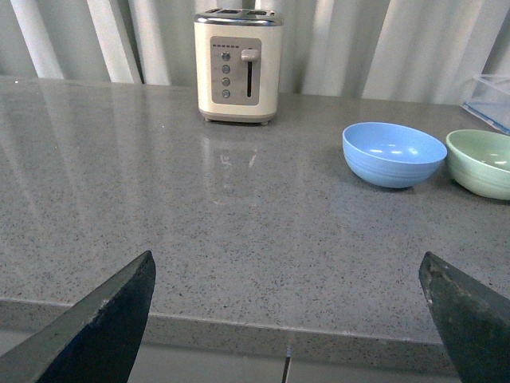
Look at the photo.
**Question:** Would moving the gripper 10 centimeters in its pointing direction leave it still before the green bowl @ x=470, y=171?
(A) Yes
(B) No
**Answer:** A

**Question:** How far do the fingertips need to slide left or right to match up with the green bowl @ x=470, y=171?
(A) left by 26 centimeters
(B) right by 26 centimeters
**Answer:** B

**Question:** How far ahead, along the approach direction, is the blue bowl @ x=395, y=145 from the gripper fingers?
(A) 136 centimeters
(B) 37 centimeters
(C) 71 centimeters
**Answer:** B

**Question:** Test item: indicate whether the blue bowl @ x=395, y=145 is located left or right of the gripper.
(A) left
(B) right
**Answer:** B

